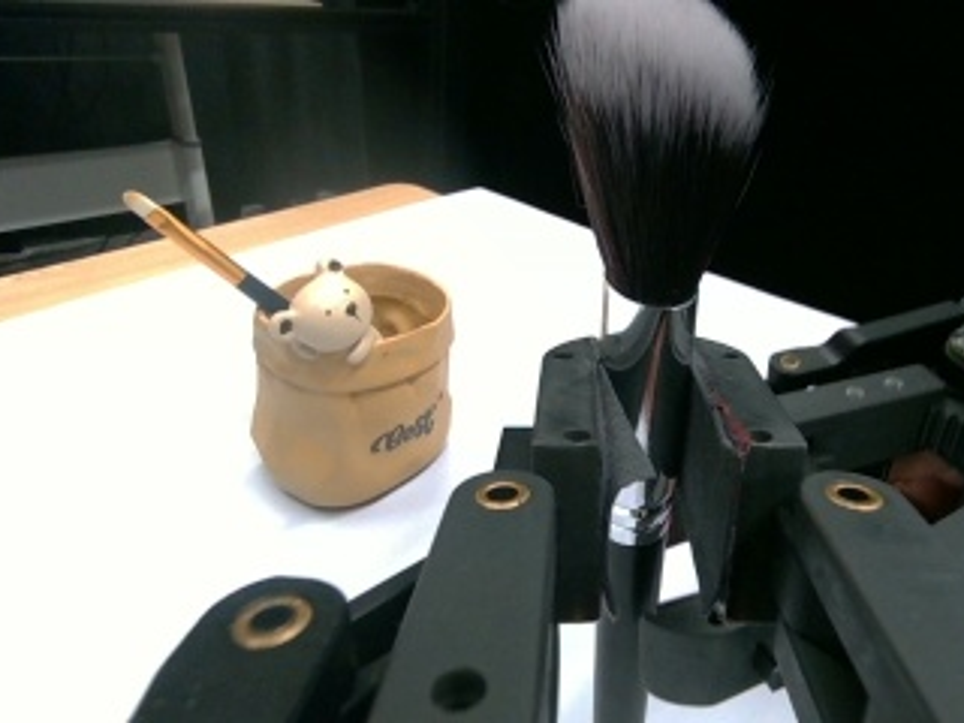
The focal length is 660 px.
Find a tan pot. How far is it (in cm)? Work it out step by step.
Location: (350, 420)
Edges: (261, 383), (448, 388)
Apparent size = sqrt((448 - 261)^2 + (388 - 383)^2) = 187 px
Actual size ≈ 7.2 cm
Depth = focal length * actual size / apparent size = 660 * 7.2 / 187 = 25.4 cm
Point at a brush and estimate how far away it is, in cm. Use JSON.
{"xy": [652, 67], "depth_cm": 6.5}
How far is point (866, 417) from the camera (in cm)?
15.7
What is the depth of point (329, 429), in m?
0.25
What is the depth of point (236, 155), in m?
1.75
